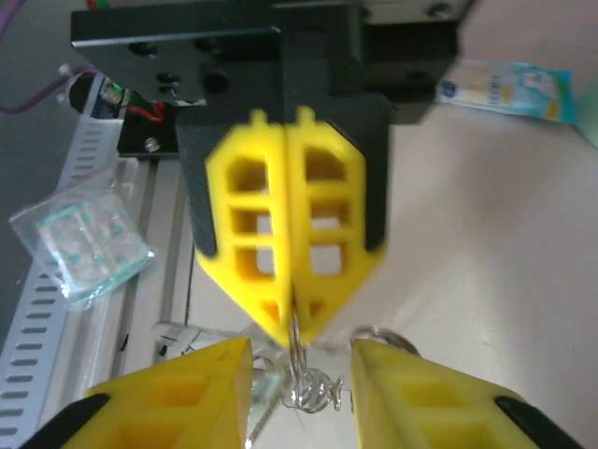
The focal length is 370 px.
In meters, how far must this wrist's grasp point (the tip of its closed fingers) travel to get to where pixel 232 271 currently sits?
0.028

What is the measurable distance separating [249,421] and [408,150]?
28.0 centimetres

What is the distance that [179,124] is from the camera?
90mm

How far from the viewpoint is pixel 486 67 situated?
0.411m

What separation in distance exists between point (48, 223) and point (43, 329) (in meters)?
0.088

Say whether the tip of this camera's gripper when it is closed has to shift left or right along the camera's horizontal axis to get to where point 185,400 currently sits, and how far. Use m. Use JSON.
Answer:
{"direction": "left", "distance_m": 0.023}

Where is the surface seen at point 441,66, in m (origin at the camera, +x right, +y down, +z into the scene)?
(0.044, -0.048, 0.112)

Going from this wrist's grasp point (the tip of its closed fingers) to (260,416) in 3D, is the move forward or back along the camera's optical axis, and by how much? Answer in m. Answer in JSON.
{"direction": "forward", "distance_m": 0.153}

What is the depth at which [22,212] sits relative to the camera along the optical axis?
1.011 feet

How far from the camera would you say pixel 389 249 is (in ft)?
1.028

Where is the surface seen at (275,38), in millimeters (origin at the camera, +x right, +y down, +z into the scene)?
(-5, -45, 90)

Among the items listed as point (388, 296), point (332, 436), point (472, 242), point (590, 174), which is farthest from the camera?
point (590, 174)

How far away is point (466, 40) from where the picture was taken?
0.458 m

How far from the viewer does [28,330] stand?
272 millimetres

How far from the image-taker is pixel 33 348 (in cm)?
26.6

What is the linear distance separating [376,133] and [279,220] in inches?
1.24

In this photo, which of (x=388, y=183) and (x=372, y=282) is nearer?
(x=388, y=183)

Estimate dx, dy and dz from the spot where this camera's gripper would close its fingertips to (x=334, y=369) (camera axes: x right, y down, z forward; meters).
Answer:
(0.025, 0.071, 0.170)

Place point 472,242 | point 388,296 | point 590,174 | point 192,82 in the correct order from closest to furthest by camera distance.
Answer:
point 192,82, point 388,296, point 472,242, point 590,174

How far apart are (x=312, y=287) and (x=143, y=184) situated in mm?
286

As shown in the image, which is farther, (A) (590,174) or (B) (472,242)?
(A) (590,174)

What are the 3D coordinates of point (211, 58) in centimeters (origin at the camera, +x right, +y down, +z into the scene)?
(-2.2, -4.3, 9.5)

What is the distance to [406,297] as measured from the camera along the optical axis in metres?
0.293

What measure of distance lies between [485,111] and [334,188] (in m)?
0.380

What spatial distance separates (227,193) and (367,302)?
221 mm

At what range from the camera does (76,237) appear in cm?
29.9

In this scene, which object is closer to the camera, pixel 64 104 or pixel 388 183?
pixel 388 183
